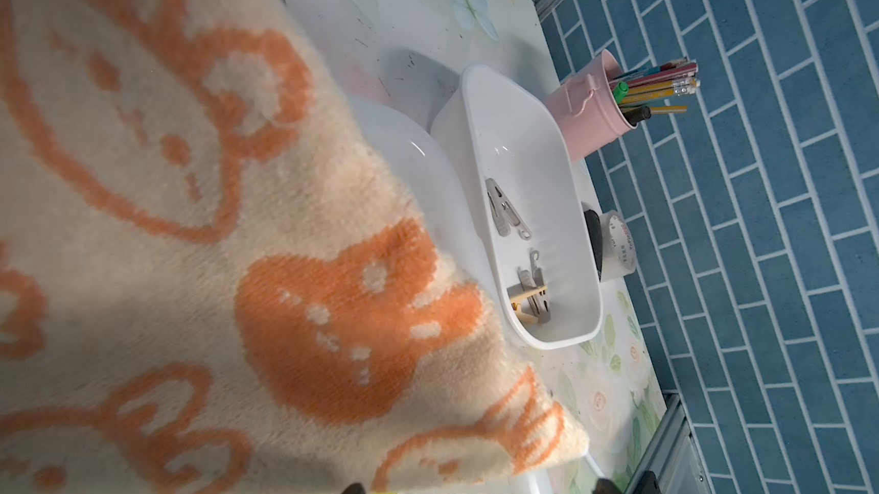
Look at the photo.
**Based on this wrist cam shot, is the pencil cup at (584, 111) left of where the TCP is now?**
no

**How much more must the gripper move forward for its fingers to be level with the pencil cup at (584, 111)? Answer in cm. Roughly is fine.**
39 centimetres

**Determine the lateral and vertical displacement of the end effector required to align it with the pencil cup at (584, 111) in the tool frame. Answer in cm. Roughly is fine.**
right 12 centimetres, up 8 centimetres

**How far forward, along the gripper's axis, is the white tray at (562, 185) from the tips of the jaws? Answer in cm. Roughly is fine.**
32 centimetres

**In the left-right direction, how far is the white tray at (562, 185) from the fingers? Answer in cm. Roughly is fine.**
right 9 centimetres

